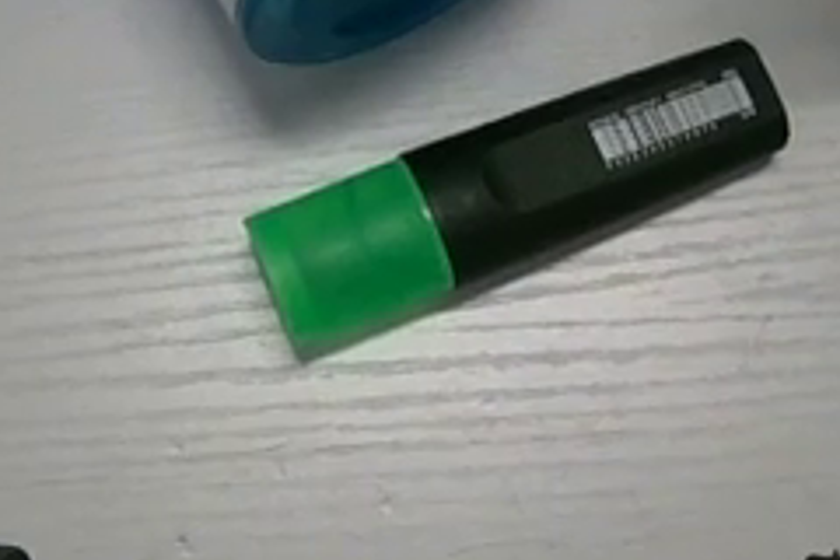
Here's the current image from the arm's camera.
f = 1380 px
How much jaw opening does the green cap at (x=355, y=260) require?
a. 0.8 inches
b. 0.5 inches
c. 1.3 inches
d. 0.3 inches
c. 1.3 inches
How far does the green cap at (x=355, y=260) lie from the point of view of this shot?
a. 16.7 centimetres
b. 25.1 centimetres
b. 25.1 centimetres
